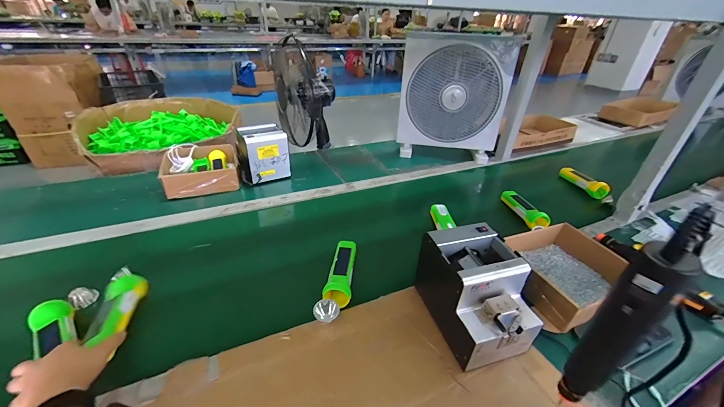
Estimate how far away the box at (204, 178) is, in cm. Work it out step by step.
Endpoints: (158, 173), (237, 164)
Physical size ≈ 24.6 cm
Size in pixels = √((237 - 158)² + (173 - 164)²) = 80 px
Focal length ≈ 300 px
Distance = focal length × physical size / size in pixels = 300 × 24.6 / 80 = 92.2 cm
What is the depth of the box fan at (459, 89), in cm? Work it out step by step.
Endpoints: (479, 34), (479, 164)
Physical size ≈ 46.1 cm
Size in pixels = 164 - 34 = 130 px
Distance = focal length × physical size / size in pixels = 300 × 46.1 / 130 = 106.4 cm
